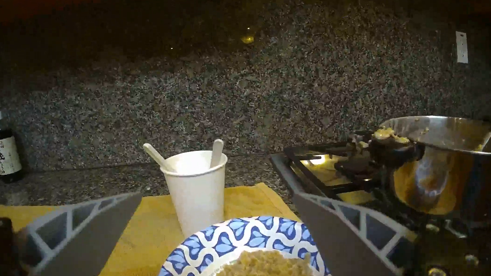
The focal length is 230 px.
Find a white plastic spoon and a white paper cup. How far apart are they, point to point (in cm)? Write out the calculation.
White plastic spoon: pixel (155, 155), depth ~ 26.8 cm
White paper cup: pixel (196, 185), depth ~ 26.8 cm
Offset in the image plane ~ 6.1 cm
Depth offset = 26.8 - 26.8 = 0.0 cm
Distance = sqrt(offset in the image plane**2 + depth offset**2) = sqrt(6.1**2 + 0.0**2) = 6.1 cm
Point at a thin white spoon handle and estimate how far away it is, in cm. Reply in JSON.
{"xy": [217, 147], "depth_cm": 25.8}
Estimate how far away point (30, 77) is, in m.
0.58
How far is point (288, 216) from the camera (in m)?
0.33
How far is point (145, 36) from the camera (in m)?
0.57
